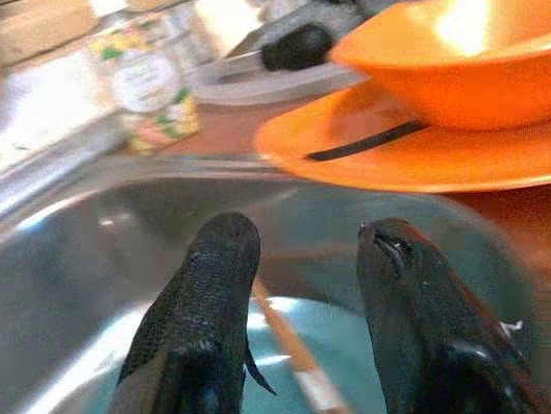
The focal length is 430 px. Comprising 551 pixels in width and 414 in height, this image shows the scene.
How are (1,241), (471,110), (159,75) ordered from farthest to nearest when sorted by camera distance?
(159,75), (1,241), (471,110)

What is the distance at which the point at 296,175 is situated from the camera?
239mm

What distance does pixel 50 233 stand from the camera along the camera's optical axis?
357mm

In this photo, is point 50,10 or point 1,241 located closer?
point 1,241

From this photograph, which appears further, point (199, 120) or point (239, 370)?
point (199, 120)

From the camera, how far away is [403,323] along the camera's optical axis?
0.07m

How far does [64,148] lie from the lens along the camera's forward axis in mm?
440

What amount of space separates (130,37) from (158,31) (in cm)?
2.8

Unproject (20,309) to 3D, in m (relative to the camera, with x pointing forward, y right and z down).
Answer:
(0.342, -0.210, 0.084)

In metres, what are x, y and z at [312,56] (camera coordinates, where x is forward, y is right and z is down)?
(0.404, 0.036, -0.145)

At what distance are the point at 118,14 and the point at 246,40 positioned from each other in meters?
0.17

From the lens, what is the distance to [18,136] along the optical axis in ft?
1.38

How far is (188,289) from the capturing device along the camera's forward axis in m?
0.07

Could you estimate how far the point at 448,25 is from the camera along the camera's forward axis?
318 millimetres

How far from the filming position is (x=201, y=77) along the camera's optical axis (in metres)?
0.52

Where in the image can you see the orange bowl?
[473, 49]

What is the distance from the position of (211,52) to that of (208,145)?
0.20 metres

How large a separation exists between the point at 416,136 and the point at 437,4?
0.14 metres
